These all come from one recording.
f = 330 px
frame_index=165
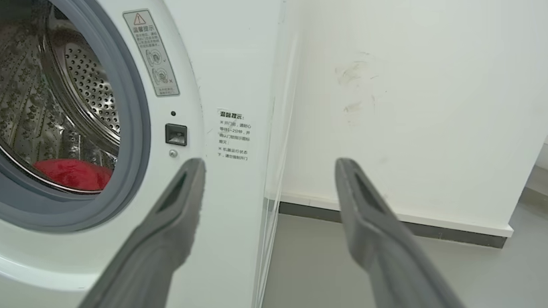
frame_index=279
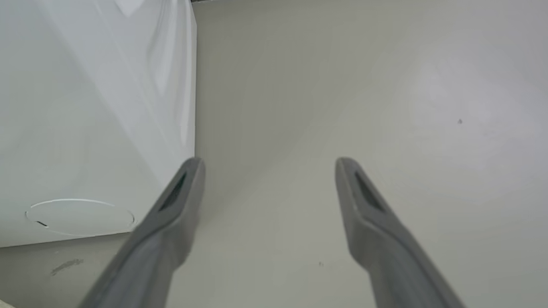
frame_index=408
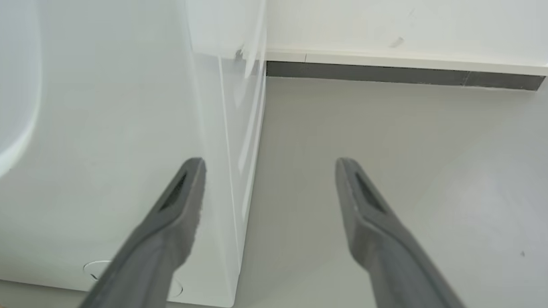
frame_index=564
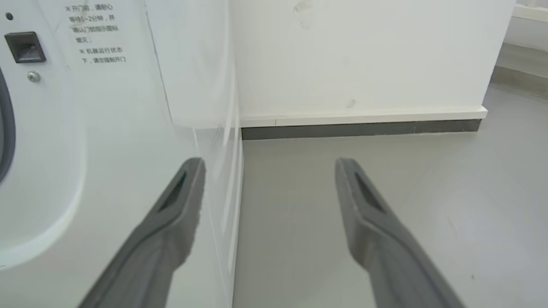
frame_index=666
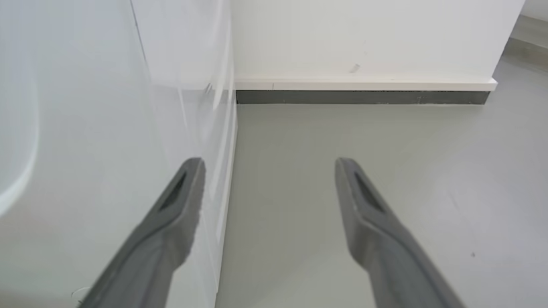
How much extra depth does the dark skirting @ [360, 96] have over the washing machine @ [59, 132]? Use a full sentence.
The dark skirting @ [360, 96] sits deeper in the scene than the washing machine @ [59, 132], by 68.1 centimeters.
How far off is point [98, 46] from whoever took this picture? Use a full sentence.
The scene depth at point [98, 46] is 18.7 centimeters.
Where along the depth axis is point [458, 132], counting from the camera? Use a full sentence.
The depth of point [458, 132] is 83.3 centimeters.
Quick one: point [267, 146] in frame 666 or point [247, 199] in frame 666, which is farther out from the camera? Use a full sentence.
From the camera's viewpoint, the farther of point [247, 199] in frame 666 and point [267, 146] in frame 666 is point [267, 146] in frame 666.
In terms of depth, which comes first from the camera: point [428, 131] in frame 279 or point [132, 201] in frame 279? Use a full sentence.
Comparing point [428, 131] in frame 279 with point [132, 201] in frame 279, the nearer to the camera is point [132, 201] in frame 279.
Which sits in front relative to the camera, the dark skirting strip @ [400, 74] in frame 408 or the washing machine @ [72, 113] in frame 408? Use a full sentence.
The nearer to the camera, of the dark skirting strip @ [400, 74] in frame 408 and the washing machine @ [72, 113] in frame 408, is the washing machine.
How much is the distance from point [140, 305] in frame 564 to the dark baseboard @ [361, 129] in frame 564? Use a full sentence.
The Euclidean distance from point [140, 305] in frame 564 to the dark baseboard @ [361, 129] in frame 564 measures 95.1 centimeters.
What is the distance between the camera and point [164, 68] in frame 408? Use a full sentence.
From where the picture was taken, point [164, 68] in frame 408 is about 17.3 centimeters away.
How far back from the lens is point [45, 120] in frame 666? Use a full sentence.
The distance from the camera to point [45, 120] in frame 666 is 22.0 centimeters.
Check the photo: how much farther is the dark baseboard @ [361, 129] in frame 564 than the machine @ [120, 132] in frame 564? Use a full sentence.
With the machine @ [120, 132] in frame 564 set to zero depth, the dark baseboard @ [361, 129] in frame 564 sits at 71.4 centimeters.
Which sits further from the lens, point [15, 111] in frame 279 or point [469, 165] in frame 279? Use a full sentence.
Of point [469, 165] in frame 279 and point [15, 111] in frame 279, the one farther from the camera is point [469, 165] in frame 279.
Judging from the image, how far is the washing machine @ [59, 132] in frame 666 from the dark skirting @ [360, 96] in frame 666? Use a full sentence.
Going straight from the washing machine @ [59, 132] in frame 666 to the dark skirting @ [360, 96] in frame 666 covers 79.5 centimeters.
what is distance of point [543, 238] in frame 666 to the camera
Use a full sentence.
The distance from the camera to point [543, 238] in frame 666 comes out to 60.0 centimeters.
